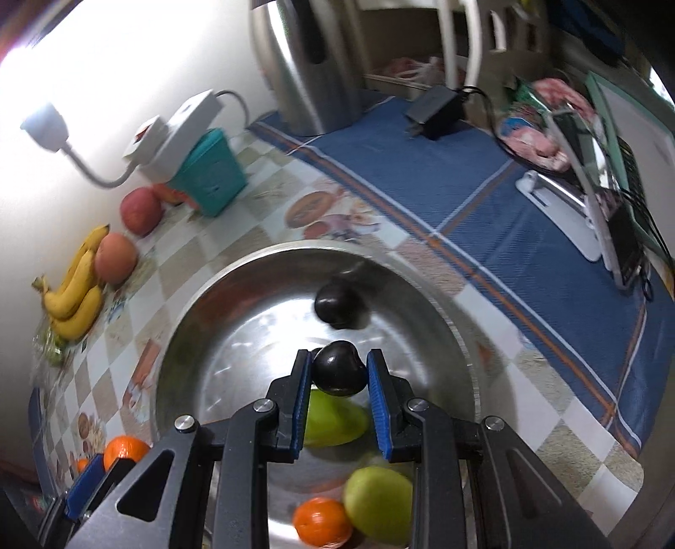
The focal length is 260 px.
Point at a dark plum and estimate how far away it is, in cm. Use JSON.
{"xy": [339, 368], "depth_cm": 11.5}
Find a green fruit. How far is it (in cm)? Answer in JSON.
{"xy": [337, 417], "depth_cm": 12.7}
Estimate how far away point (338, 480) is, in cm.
13.5
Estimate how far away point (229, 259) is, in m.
0.24
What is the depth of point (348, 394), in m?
0.12
